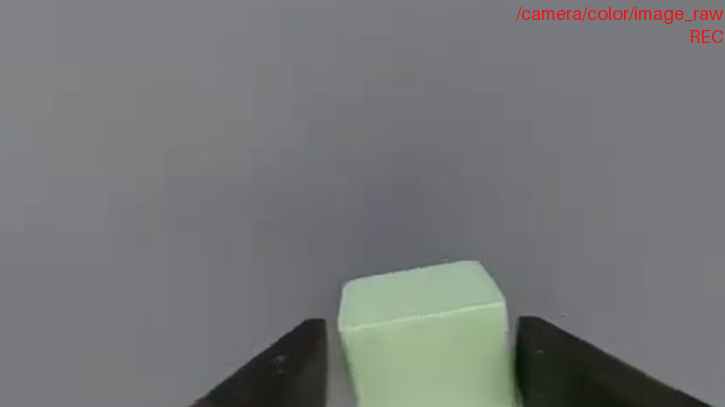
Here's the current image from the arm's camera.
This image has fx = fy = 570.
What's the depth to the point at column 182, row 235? ~5.2 inches
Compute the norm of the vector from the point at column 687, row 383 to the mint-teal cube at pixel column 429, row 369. ~3.3 inches
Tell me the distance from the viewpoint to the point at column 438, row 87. ~5.0 inches
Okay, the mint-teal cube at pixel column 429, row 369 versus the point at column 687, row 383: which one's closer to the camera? The mint-teal cube at pixel column 429, row 369
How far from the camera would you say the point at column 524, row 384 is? ~3.8 inches
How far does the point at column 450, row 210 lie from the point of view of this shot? ~5.2 inches
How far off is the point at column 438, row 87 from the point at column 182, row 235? ~2.7 inches
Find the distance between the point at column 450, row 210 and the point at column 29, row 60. ~3.9 inches
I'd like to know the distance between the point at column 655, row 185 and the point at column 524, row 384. ~2.5 inches
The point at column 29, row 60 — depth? ~5.0 inches
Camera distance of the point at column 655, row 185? ~5.2 inches
